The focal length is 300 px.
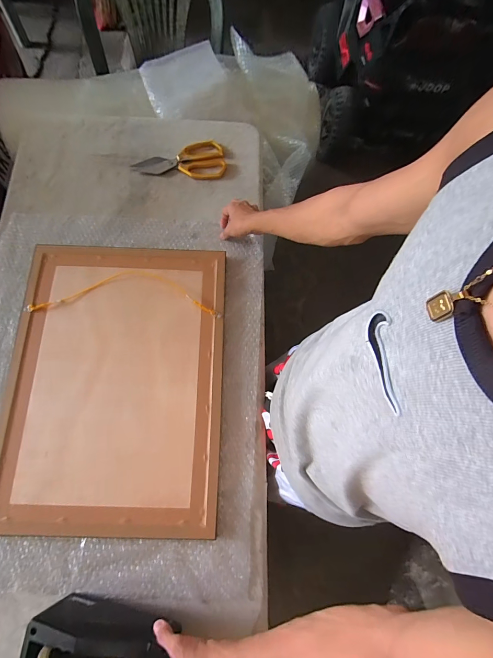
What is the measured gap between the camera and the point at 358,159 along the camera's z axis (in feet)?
5.99

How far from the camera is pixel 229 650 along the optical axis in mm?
346

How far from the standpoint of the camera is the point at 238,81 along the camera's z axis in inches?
38.79

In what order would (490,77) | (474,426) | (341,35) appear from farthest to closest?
(341,35) > (490,77) > (474,426)

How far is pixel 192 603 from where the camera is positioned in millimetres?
470

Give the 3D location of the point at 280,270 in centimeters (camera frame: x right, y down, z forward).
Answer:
(14.7, -25.7, 144.5)

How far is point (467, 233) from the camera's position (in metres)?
0.19

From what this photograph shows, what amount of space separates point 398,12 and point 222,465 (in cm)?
177.5

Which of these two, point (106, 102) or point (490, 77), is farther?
point (490, 77)

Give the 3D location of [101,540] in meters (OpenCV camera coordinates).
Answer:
(-0.257, 0.374, 0.492)

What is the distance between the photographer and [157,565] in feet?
1.59

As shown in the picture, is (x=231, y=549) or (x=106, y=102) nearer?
(x=231, y=549)

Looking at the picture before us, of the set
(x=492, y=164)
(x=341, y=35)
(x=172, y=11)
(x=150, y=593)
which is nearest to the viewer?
(x=492, y=164)

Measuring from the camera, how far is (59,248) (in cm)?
66.1

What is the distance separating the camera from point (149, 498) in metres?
0.51

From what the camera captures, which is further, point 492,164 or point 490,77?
point 490,77

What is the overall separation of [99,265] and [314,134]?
2.701 feet

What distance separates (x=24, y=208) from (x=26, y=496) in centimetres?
62.6

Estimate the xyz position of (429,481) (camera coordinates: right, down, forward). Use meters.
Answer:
(0.105, 0.089, 0.176)

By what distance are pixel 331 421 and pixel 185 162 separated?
72.7cm

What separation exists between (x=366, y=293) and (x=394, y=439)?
142.3 cm

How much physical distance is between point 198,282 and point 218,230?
14.4cm

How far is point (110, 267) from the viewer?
0.66 meters
